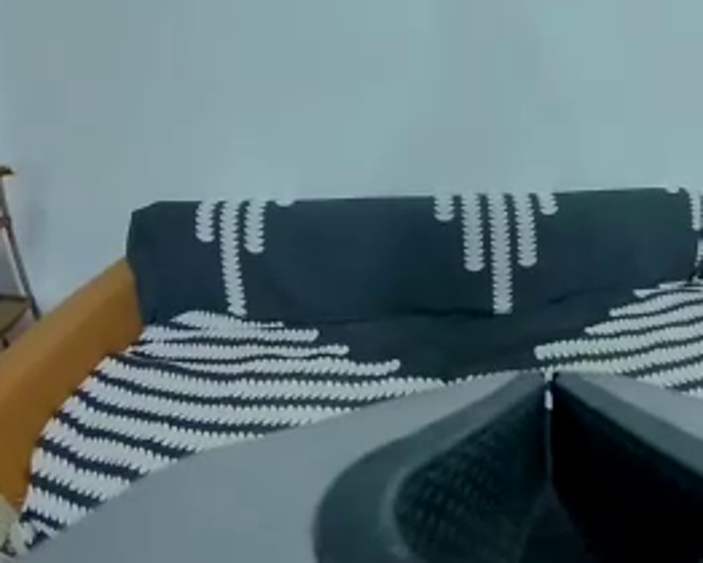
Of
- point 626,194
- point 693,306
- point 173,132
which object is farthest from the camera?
point 173,132

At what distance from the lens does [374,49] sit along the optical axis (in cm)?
86.8

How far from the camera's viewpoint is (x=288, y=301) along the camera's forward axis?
3.512 feet

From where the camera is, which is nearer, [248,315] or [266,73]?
[266,73]

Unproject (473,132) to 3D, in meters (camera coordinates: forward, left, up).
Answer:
(0.915, -0.279, 0.358)

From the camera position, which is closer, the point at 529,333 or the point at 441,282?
the point at 529,333

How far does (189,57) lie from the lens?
955 millimetres

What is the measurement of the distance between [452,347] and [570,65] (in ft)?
2.436

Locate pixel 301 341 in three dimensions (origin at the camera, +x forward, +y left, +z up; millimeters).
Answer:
(1008, 113, -136)

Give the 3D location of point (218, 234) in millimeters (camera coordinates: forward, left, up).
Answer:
(1067, 326, 105)

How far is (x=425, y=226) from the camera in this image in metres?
0.980

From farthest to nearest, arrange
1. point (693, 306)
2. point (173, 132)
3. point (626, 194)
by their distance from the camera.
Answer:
point (173, 132), point (626, 194), point (693, 306)

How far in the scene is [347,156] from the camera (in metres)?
0.998

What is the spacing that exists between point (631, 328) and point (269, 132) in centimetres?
98.6

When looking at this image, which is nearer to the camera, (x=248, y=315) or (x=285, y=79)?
(x=285, y=79)

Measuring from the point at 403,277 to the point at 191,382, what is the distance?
0.515 meters

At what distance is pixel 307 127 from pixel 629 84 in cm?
83.8

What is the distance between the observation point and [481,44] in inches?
31.98

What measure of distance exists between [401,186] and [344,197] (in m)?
0.144

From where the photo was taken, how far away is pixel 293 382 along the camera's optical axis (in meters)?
0.881

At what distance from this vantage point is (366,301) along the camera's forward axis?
1.043 m

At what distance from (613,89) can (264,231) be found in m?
0.954

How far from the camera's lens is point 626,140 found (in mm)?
844
